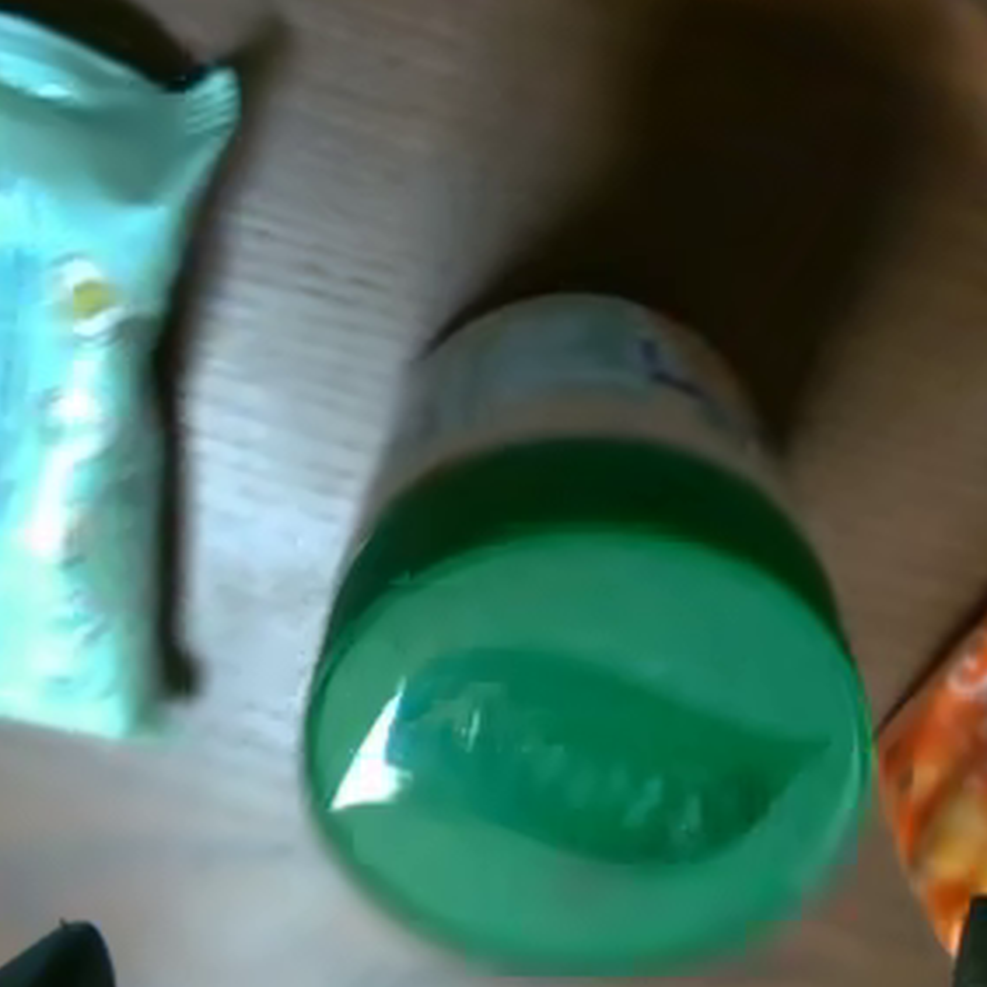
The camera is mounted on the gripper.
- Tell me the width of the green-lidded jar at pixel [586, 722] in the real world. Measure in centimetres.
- Around 5.7 centimetres.
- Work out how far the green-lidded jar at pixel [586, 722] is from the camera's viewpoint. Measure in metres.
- Around 0.125 metres.
